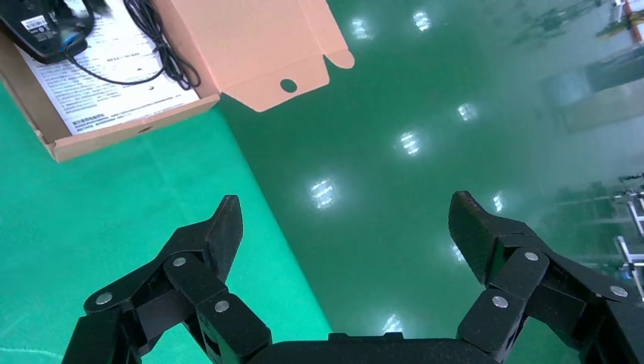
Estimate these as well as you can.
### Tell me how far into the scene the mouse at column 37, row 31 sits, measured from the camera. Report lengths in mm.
342 millimetres.

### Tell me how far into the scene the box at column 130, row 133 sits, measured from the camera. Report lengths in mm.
368 millimetres.

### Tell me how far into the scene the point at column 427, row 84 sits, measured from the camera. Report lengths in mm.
796 millimetres.

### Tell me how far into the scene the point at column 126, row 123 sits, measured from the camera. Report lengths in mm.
351 millimetres.

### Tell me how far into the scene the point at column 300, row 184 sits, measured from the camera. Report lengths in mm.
520 millimetres.

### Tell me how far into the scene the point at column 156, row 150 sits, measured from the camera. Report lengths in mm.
398 millimetres.

